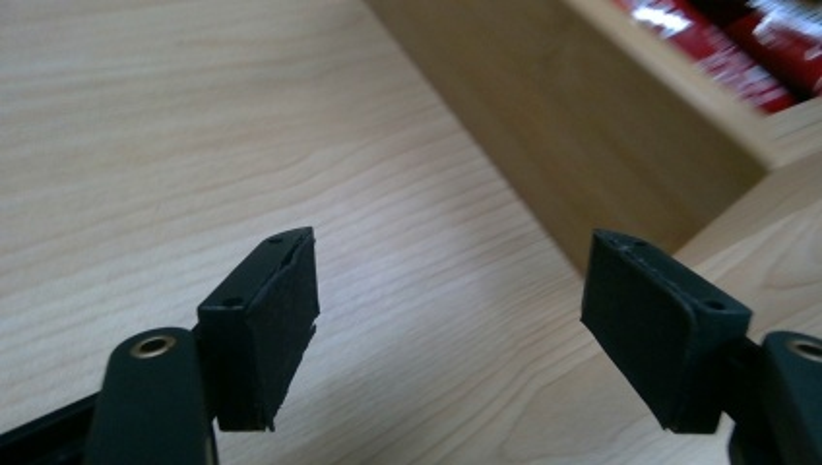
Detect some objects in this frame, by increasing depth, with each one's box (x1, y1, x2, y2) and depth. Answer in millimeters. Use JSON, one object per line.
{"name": "red snack package", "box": [615, 0, 797, 112], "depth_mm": 119}
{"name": "wooden box", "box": [368, 0, 822, 269], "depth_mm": 127}

